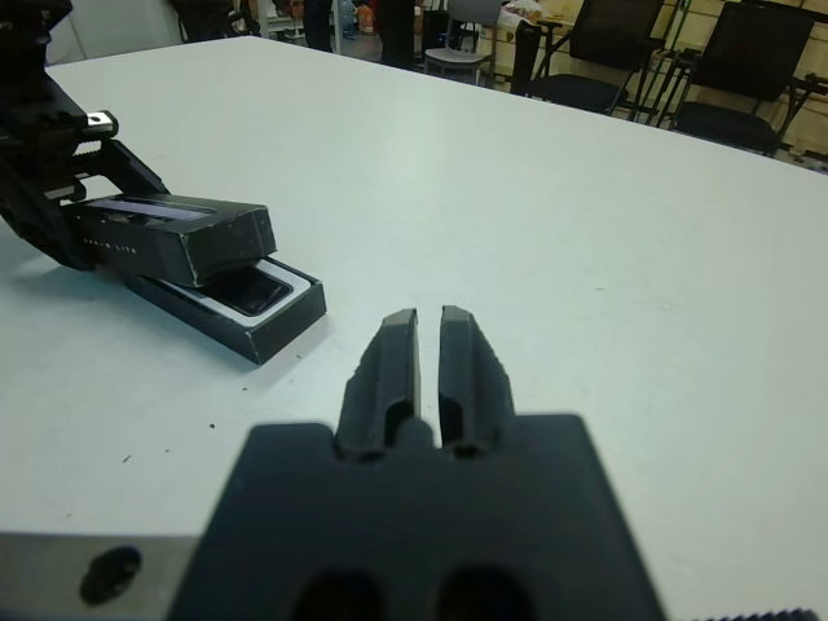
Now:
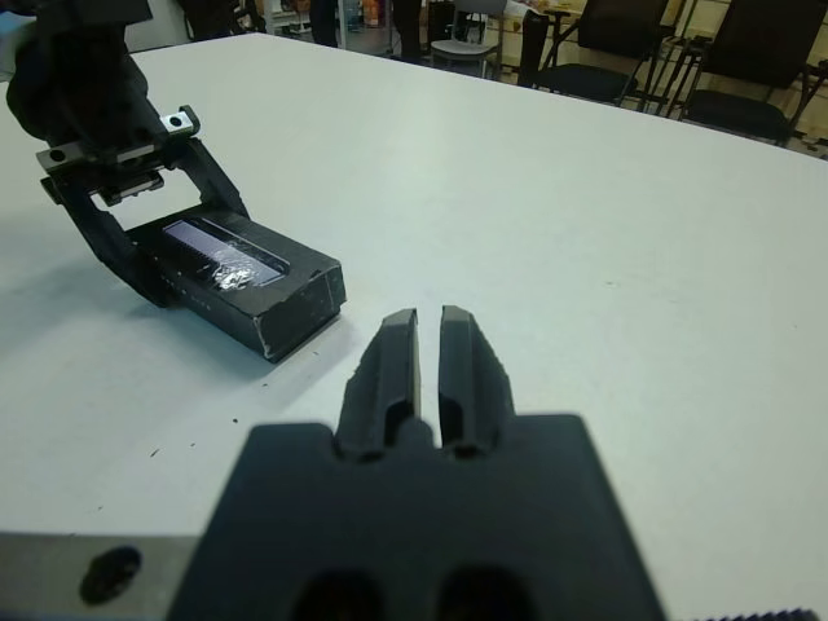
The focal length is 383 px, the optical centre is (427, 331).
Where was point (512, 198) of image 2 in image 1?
[503, 202]
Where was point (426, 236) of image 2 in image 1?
[416, 238]
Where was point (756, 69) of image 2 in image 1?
[744, 81]
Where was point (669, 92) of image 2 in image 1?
[659, 103]
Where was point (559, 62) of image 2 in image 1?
[551, 72]
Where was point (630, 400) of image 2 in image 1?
[621, 406]
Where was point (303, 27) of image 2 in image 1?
[298, 33]
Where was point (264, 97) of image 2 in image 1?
[255, 98]
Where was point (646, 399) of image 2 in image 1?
[636, 405]
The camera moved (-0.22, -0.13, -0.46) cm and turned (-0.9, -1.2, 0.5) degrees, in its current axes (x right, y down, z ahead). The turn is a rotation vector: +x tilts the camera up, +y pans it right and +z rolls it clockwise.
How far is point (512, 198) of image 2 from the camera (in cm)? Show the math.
Match in image 1: (503, 202)
Lens distortion: small
Corrected for the turn = (503, 202) rotated by (0.9, 1.2, -0.5) degrees = (511, 194)
Shift in y = 194 − 198 = -4 px, too small to triangulate
Depth ≈ 32.2 cm
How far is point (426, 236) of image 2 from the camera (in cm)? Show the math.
Match in image 1: (416, 238)
Lens distortion: small
Corrected for the turn = (416, 238) rotated by (0.9, 1.2, -0.5) degrees = (423, 232)
Shift in y = 232 − 236 = -4 px, too small to triangulate
Depth ≈ 27.5 cm
